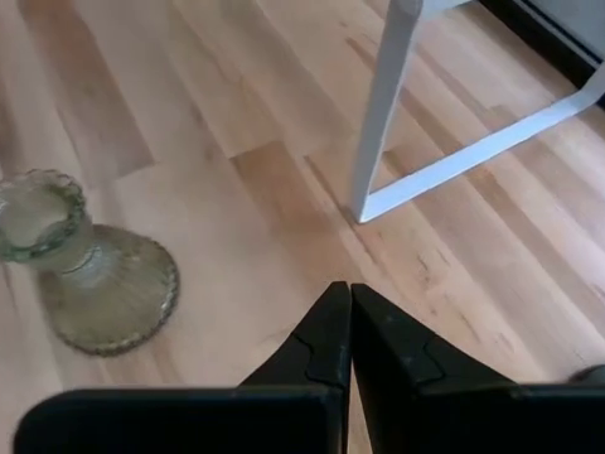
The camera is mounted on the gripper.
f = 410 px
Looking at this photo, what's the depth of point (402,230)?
256 millimetres
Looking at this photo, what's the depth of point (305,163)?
278 millimetres
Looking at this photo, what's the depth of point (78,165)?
272 millimetres
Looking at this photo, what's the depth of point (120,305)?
202 millimetres
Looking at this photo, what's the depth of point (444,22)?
354 millimetres
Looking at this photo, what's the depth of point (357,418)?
206 millimetres
